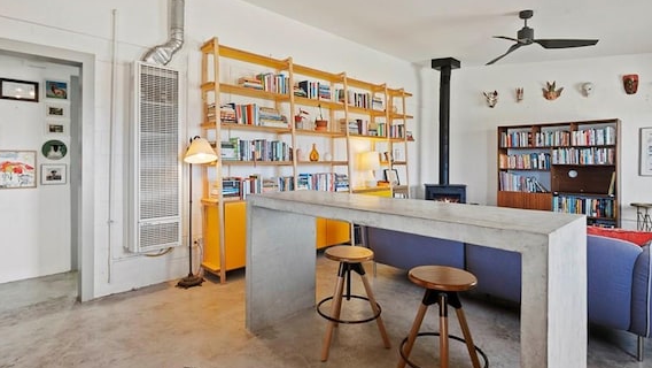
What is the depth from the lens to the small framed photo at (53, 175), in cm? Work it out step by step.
Edges: (40, 174), (66, 174)
True size parallel to the image plane: about 27.9 cm
Size in the image = 66 - 40 = 26 px
Focal length: about 360 px
Depth = focal length * true size / size in the image = 360 * 27.9 / 26 = 386.3 cm
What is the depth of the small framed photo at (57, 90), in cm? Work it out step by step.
Edges: (45, 90), (67, 90)
True size parallel to the image plane: about 23.6 cm
Size in the image = 67 - 45 = 22 px
Depth = focal length * true size / size in the image = 360 * 23.6 / 22 = 386.2 cm
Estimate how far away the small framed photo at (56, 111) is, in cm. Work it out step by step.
Edges: (43, 110), (69, 110)
True size parallel to the image plane: about 28.0 cm
Size in the image = 69 - 43 = 26 px
Depth = focal length * true size / size in the image = 360 * 28.0 / 26 = 387.7 cm
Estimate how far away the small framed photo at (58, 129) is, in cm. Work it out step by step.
Edges: (45, 129), (68, 129)
True size parallel to the image plane: about 24.6 cm
Size in the image = 68 - 45 = 23 px
Depth = focal length * true size / size in the image = 360 * 24.6 / 23 = 385.0 cm
